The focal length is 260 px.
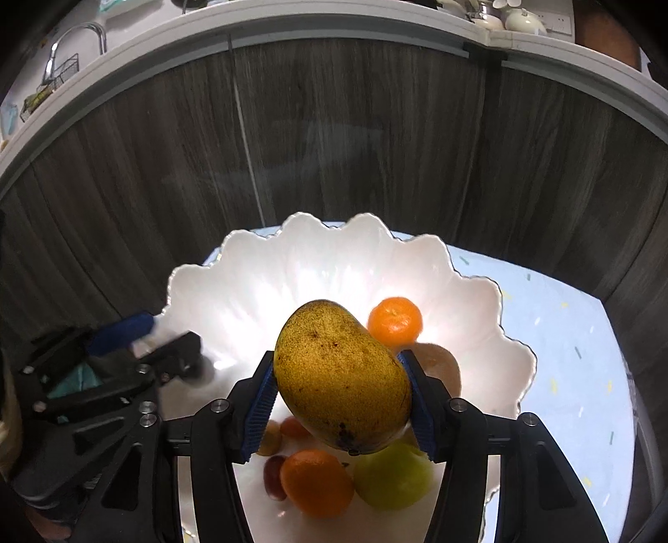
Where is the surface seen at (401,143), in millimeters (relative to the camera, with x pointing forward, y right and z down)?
(388, 110, -251)

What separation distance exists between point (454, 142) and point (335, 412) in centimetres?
51.7

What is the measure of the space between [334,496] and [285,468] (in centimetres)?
3.2

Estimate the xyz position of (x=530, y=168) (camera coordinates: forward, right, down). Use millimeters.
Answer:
(317, 334, -206)

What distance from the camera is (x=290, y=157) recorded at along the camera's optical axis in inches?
13.93

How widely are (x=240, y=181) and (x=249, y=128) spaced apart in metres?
0.09

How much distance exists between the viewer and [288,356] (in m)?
0.10

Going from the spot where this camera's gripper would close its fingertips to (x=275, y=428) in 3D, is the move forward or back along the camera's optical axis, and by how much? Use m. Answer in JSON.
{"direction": "forward", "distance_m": 0.022}

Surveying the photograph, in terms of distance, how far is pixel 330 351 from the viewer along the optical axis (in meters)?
0.10

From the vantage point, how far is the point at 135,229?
331mm

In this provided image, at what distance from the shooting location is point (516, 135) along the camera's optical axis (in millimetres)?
313

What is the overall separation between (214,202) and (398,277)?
1.025 feet

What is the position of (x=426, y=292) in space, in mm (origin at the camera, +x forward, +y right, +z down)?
(208, 74, 4)

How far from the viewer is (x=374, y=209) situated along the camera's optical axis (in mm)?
473

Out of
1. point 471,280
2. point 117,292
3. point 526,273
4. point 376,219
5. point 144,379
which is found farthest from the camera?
point 117,292

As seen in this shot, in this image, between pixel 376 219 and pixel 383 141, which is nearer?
pixel 376 219

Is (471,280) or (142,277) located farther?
(142,277)

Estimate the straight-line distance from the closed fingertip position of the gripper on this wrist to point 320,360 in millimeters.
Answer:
39

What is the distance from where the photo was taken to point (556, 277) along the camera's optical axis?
0.33 metres

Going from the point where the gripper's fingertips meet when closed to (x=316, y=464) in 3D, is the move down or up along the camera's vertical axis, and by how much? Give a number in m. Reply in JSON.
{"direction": "down", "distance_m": 0.060}

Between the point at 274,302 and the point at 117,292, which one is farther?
the point at 117,292

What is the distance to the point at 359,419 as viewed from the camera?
76 mm

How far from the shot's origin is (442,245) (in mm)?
197

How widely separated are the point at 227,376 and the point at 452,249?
28.9 cm

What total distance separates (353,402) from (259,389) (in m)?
0.03

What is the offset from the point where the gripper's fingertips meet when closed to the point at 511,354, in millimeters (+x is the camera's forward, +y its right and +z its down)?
(13, 117, 9)

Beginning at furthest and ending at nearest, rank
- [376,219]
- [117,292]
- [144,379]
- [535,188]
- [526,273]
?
[117,292] → [535,188] → [526,273] → [376,219] → [144,379]
